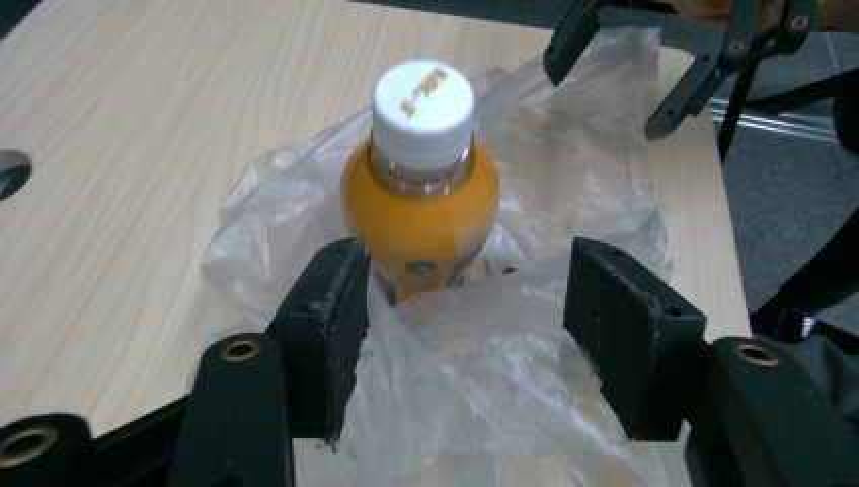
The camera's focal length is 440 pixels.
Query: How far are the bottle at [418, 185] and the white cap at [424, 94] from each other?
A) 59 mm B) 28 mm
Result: B
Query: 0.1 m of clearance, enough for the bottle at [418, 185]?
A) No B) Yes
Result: B
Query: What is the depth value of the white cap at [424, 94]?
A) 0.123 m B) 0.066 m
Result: A
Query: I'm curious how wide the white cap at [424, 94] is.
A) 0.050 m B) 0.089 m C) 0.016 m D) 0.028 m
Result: D
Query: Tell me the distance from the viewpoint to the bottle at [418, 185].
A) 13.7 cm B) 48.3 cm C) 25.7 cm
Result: A
